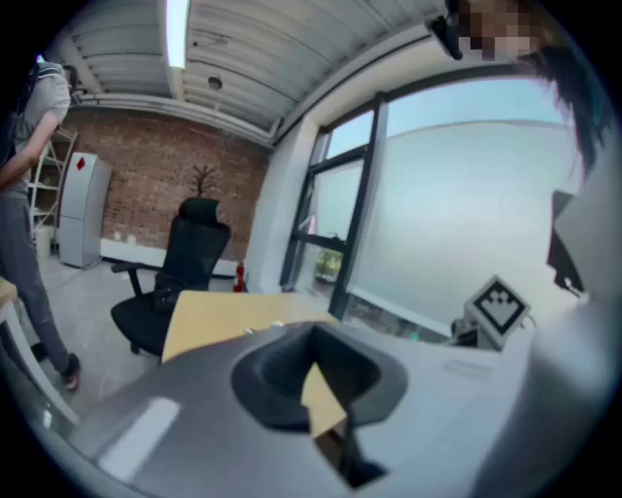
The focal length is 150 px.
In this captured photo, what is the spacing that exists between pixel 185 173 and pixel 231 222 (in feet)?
3.698

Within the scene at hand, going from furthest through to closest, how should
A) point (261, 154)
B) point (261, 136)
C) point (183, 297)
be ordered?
point (261, 154) > point (261, 136) > point (183, 297)

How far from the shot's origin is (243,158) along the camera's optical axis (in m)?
2.229

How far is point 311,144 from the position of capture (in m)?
1.696

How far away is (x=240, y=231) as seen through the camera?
8.011ft

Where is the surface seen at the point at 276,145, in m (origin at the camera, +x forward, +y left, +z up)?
(2.446, 0.661, 1.981)

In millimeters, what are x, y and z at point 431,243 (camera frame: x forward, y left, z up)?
(693, -677, 27)

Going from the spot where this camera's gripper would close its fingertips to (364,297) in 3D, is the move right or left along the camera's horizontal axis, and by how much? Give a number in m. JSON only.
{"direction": "right", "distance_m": 0.371}

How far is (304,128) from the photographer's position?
1.605m

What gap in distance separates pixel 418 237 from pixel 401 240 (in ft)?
0.342

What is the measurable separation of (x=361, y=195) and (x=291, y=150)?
1.244m

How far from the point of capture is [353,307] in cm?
104.6

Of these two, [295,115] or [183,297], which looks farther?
[295,115]

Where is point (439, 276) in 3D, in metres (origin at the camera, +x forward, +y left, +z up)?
(0.631, -0.689, -0.152)

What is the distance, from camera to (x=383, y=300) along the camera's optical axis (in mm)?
867

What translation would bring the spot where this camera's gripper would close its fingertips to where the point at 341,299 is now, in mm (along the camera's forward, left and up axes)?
(915, -215, -316)

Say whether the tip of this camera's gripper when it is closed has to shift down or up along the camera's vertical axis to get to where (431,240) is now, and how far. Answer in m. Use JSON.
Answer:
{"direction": "up", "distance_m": 0.097}

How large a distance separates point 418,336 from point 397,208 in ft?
2.640

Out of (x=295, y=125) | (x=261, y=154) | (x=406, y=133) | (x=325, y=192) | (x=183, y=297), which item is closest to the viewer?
(x=183, y=297)

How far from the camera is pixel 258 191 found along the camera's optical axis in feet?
8.195

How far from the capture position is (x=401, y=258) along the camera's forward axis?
0.821 meters

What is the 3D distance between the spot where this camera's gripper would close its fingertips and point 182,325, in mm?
466

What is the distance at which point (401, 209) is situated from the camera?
0.857m

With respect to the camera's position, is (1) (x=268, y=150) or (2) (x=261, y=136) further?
(1) (x=268, y=150)

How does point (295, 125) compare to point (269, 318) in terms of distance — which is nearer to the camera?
point (269, 318)

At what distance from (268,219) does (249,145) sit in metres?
1.672

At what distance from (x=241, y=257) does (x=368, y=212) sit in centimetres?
230.3
